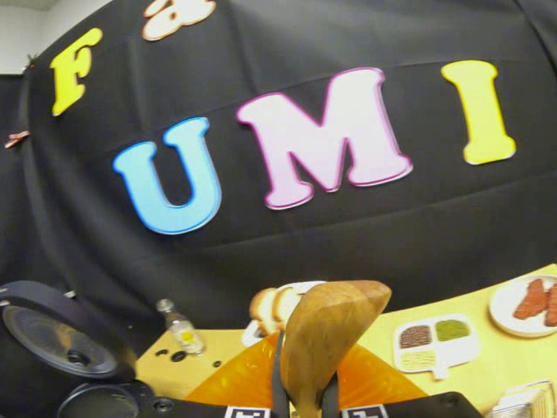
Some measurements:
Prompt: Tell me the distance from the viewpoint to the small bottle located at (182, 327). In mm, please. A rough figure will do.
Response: 604

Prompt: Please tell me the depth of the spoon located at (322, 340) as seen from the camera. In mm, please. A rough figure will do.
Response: 79

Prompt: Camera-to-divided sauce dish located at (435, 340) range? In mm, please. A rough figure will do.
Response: 423

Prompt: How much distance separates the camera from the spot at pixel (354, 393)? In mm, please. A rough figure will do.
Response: 76

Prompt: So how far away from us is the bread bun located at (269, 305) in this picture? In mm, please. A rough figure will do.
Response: 441

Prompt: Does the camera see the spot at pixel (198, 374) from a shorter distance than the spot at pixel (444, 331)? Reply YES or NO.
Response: NO

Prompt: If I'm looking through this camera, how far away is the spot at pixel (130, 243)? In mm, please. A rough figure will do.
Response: 760

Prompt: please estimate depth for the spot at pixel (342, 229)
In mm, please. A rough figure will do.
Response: 677

